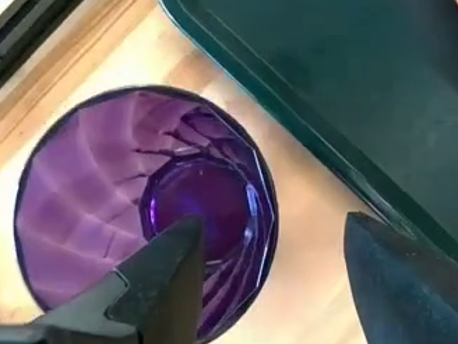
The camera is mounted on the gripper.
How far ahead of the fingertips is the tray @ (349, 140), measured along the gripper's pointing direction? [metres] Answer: I'd say 0.143 m.
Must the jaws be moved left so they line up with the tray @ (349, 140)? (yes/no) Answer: no
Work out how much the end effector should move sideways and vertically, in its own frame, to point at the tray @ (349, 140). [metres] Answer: It's 0.051 m to the right and 0.022 m down.
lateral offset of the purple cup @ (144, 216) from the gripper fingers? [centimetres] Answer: Looks like 4.2 cm to the left.
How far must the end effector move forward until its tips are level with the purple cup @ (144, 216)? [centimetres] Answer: Around 4.2 cm to go.
